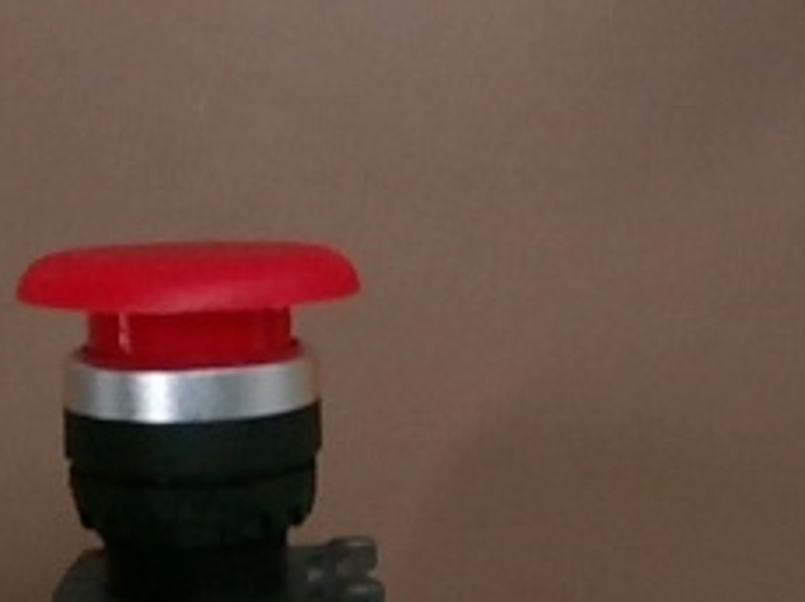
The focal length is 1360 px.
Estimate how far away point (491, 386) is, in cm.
41.9
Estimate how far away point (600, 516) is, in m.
0.420
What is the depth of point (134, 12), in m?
0.414
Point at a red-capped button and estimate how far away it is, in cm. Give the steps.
Location: (173, 302)
Endpoints: (189, 243), (189, 365)
Size in pixels = 365 − 243 = 122 px
Actual size ≈ 1.4 cm
Depth = focal length × actual size / size in pixels = 1360 × 1.4 / 122 = 15.6 cm
